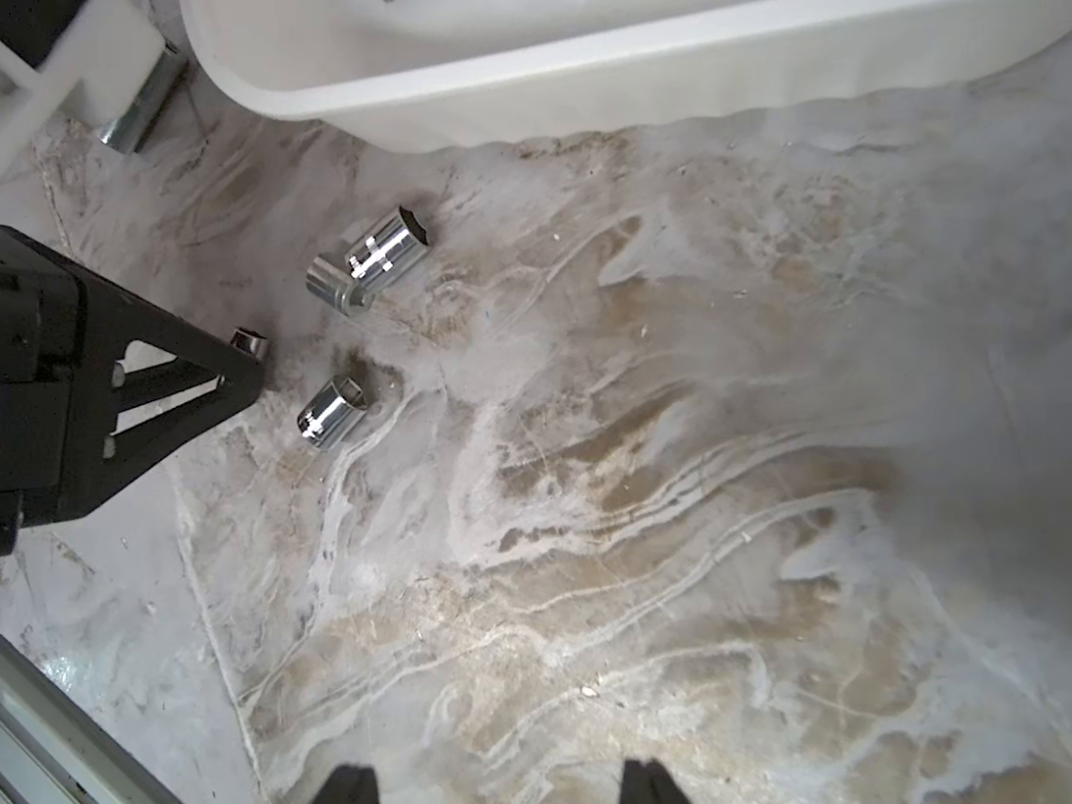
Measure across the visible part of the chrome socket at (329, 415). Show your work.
Real size ≈ 2.6 cm
Edges: (305, 440), (359, 386)
Apparent size = √((359 - 305)² + (440 - 386)²) = 76 px
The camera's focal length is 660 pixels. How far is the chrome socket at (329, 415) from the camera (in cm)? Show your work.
Depth = focal length × real size / apparent size = 660 × 2.6 / 76 = 22.6 cm
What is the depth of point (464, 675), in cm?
22.0
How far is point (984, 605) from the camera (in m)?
0.16
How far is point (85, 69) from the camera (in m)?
0.17
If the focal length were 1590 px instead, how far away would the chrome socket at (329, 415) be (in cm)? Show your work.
Depth = focal length × real size / apparent size = 1590 × 2.6 / 76 = 54.4 cm
